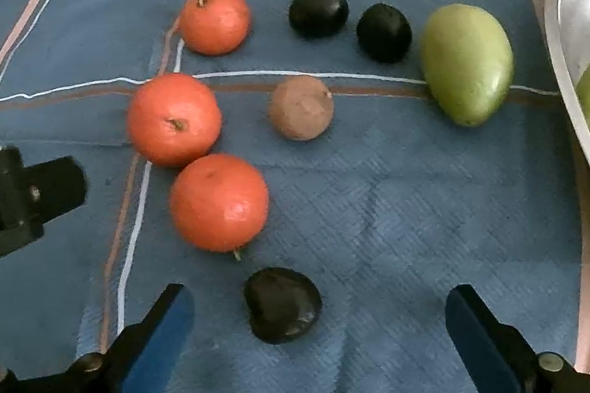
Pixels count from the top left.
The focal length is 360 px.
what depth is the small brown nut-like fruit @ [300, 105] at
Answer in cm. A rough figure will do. 13 cm
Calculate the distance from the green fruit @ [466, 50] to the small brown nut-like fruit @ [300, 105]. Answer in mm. 65 mm
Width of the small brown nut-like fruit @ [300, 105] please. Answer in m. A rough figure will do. 0.02 m
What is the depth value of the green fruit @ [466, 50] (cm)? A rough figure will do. 11 cm
